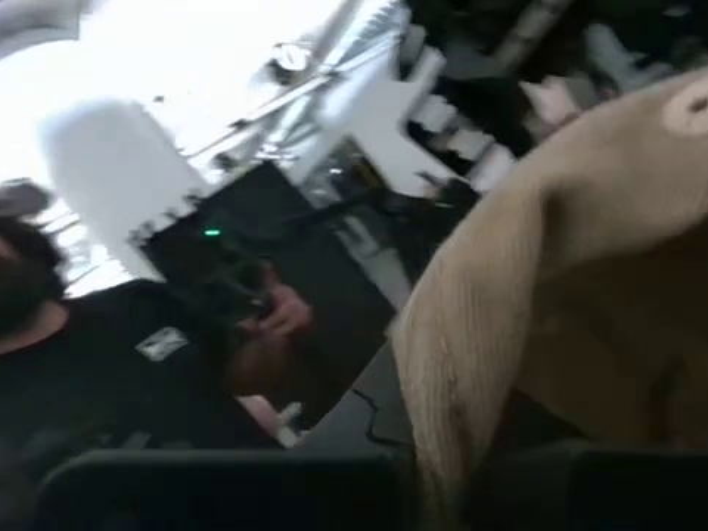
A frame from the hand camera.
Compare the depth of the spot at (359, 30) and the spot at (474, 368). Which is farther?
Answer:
The spot at (359, 30).
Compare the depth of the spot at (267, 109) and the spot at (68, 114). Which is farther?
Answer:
The spot at (267, 109).
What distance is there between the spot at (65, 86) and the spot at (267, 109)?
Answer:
Approx. 5.9 feet.
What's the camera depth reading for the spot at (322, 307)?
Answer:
Approx. 8.1 feet.
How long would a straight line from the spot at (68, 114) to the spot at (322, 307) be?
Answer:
Approx. 5.8 feet.
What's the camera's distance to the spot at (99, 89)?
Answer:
Approx. 9.2 feet.
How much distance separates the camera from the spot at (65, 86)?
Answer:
Approx. 9.0 feet.
